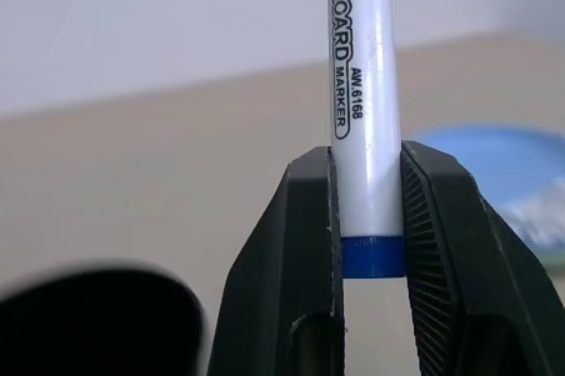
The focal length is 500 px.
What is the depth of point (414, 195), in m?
0.082
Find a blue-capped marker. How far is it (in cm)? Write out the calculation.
Pixel: (365, 120)
Opposite edges: (331, 48), (393, 46)
Apparent size = √((393 − 331)² + (48 − 46)²) = 62 px
Real size ≈ 1.3 cm
Depth = focal length × real size / apparent size = 500 × 1.3 / 62 = 10.5 cm
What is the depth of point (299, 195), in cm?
7.4
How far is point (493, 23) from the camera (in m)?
0.891
